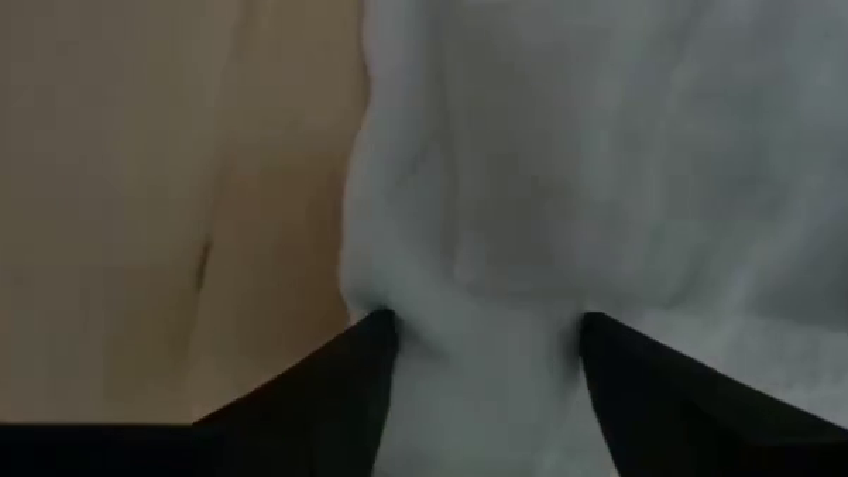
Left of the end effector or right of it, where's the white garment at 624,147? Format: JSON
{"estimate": "right"}
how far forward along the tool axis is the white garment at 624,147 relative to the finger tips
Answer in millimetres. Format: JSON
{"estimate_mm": 16}
